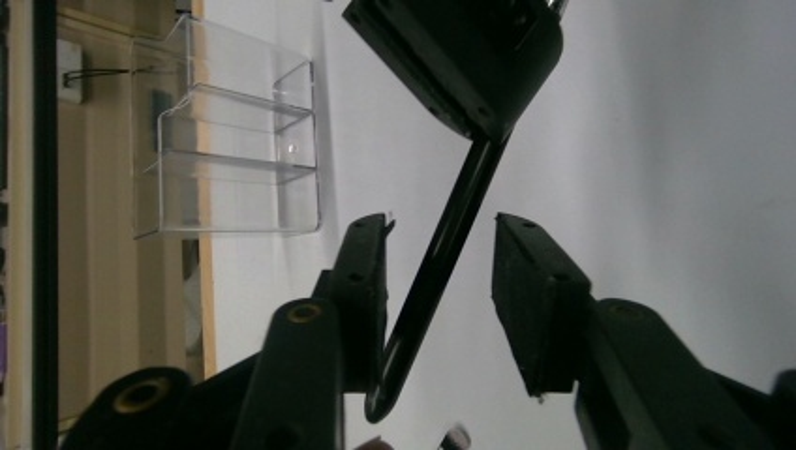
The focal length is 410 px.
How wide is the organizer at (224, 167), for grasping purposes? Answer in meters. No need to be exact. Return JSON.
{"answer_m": 0.11}
